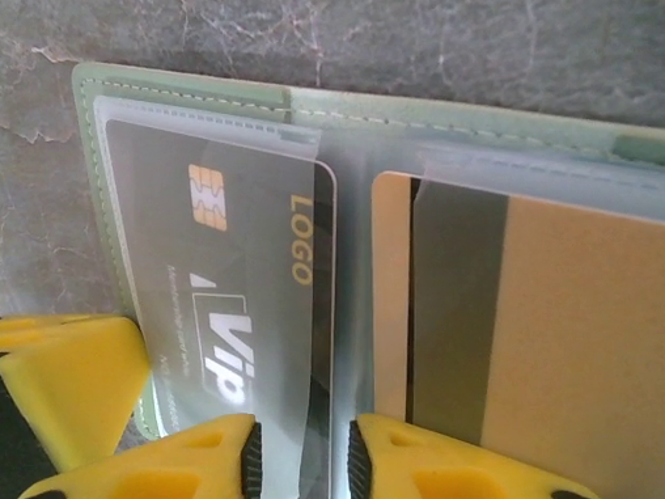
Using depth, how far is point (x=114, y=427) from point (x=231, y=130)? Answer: 0.072 m
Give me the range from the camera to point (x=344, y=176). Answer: 0.076 m
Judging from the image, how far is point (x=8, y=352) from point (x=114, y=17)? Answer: 0.068 m
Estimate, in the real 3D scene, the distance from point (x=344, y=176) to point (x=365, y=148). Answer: 0.005 m
